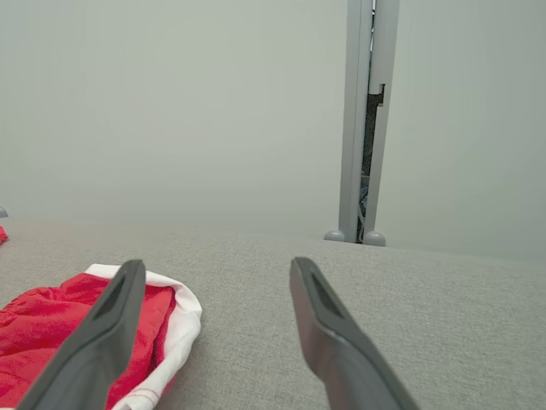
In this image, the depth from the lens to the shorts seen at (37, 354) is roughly 8.4in.
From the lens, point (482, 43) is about 21.4in away.
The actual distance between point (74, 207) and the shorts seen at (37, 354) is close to 28.5in.
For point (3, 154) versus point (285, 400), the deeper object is point (3, 154).
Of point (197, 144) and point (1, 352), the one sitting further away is point (197, 144).
